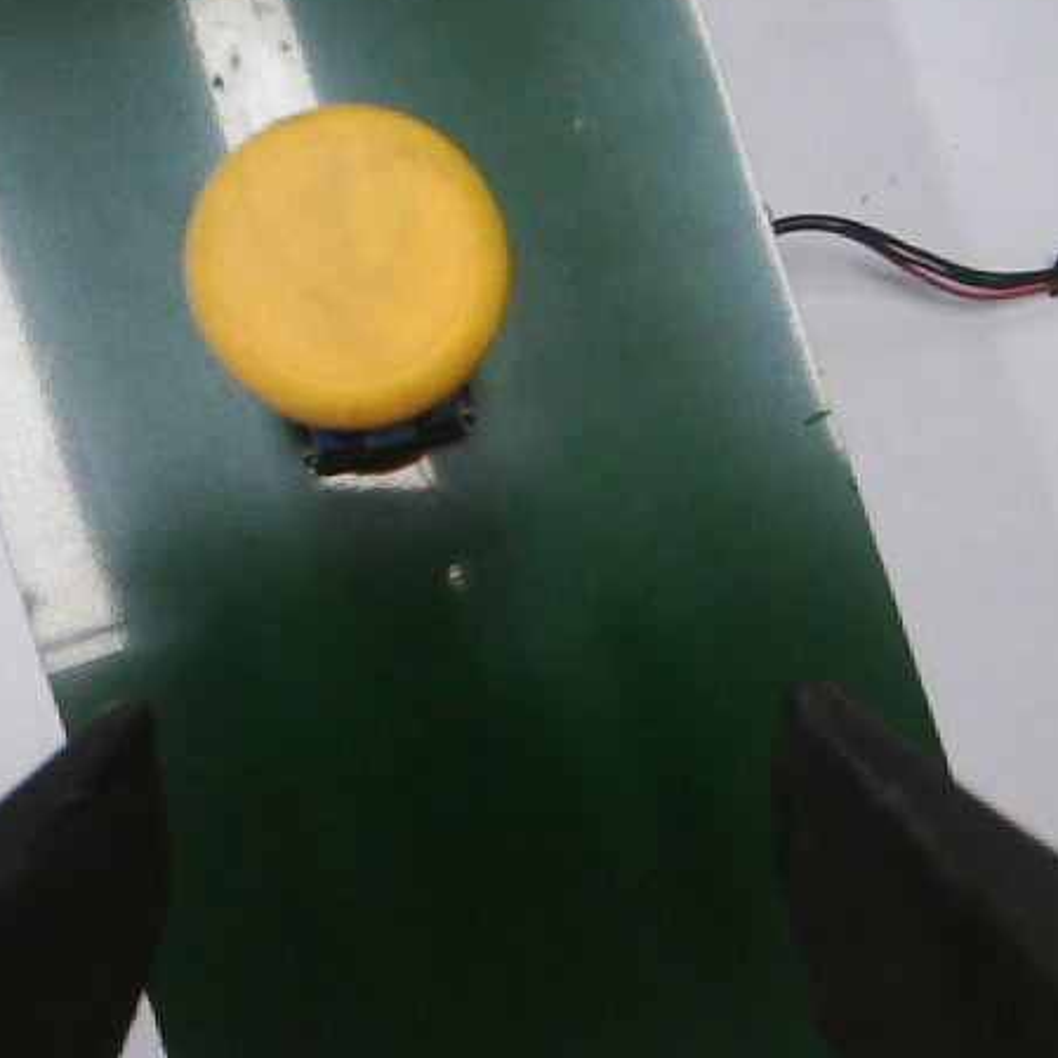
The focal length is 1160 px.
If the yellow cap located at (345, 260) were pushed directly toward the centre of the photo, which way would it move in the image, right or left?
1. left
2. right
2
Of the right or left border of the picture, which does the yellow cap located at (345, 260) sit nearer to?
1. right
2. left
2
